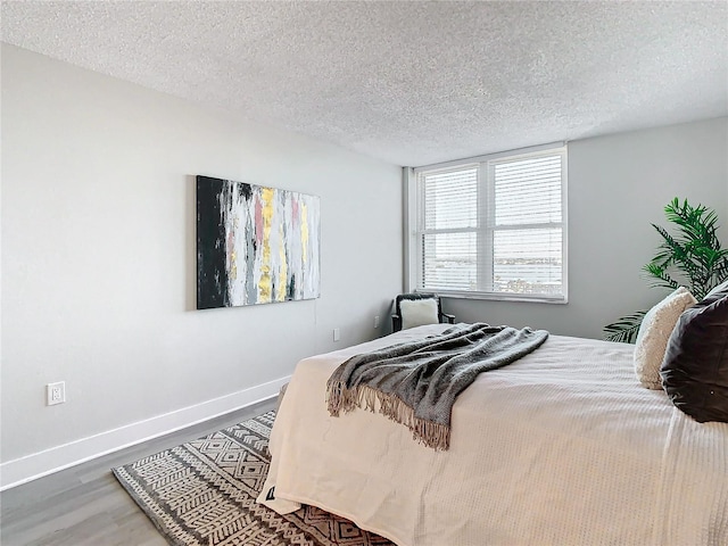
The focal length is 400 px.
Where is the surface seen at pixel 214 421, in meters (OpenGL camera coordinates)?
(-1.13, -1.12, -3.04)

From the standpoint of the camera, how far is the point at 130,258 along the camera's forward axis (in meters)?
2.67

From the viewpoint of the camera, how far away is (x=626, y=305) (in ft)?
12.1

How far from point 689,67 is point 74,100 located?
12.3ft

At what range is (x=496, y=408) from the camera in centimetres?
148

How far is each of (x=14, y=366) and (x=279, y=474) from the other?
63.3 inches

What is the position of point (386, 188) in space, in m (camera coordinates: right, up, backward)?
(0.26, 1.01, -4.82)

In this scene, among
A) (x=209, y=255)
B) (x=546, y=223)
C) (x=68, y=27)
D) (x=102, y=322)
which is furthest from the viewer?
(x=546, y=223)

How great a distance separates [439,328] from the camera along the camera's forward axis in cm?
281

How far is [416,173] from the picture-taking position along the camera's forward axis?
16.7ft

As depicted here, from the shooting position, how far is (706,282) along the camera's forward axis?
124 inches

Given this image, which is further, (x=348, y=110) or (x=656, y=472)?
(x=348, y=110)

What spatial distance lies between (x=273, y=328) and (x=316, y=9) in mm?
2497

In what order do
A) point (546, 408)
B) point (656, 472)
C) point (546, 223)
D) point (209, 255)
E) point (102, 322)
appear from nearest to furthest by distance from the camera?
point (656, 472) < point (546, 408) < point (102, 322) < point (209, 255) < point (546, 223)

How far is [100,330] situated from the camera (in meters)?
2.55

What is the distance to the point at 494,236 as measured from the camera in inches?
179

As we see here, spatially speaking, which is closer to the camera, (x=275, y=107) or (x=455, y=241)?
(x=275, y=107)

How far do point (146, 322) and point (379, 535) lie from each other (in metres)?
2.05

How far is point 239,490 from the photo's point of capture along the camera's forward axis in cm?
207

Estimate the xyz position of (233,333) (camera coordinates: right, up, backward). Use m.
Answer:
(-1.06, -0.50, -3.29)

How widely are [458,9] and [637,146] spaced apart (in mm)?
2661

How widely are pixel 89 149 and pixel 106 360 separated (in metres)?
1.32

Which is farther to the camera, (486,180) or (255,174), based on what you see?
(486,180)
